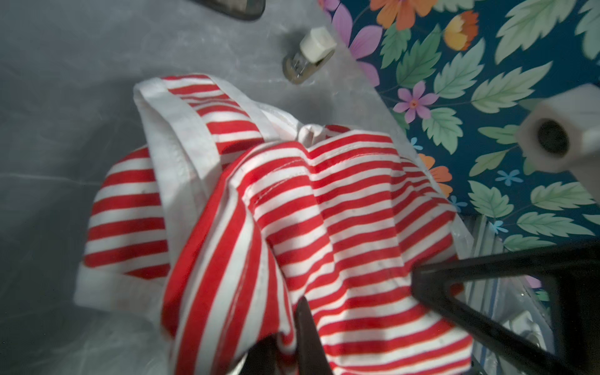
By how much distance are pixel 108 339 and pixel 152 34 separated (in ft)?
0.698

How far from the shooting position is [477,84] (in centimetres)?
27.7

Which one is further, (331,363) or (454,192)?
(454,192)

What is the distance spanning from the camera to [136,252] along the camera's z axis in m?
0.085

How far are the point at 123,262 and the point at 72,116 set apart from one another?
0.122 metres

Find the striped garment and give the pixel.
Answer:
(324, 211)

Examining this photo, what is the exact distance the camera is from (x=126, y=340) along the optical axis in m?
0.127

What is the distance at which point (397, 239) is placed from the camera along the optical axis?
97 millimetres

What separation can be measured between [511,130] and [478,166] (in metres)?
0.062

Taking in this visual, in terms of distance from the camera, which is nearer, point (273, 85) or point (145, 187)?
point (145, 187)

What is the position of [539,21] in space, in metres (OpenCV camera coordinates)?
(0.260, -0.163, 0.219)

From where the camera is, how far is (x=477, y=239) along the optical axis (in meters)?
0.349

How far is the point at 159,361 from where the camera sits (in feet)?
0.432

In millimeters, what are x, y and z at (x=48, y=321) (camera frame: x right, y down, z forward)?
(-133, 68, 115)

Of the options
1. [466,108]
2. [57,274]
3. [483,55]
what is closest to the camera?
[57,274]

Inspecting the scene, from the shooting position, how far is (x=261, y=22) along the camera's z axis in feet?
0.766

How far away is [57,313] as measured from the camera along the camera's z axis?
0.384 feet

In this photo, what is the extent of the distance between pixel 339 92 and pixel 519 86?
21.7cm
